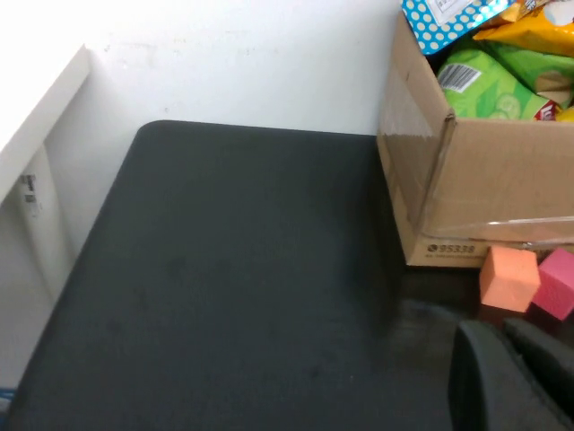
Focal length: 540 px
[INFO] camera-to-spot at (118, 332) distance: 40.7 centimetres
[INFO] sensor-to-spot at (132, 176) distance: 55.9 centimetres
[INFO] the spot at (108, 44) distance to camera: 59.0 centimetres
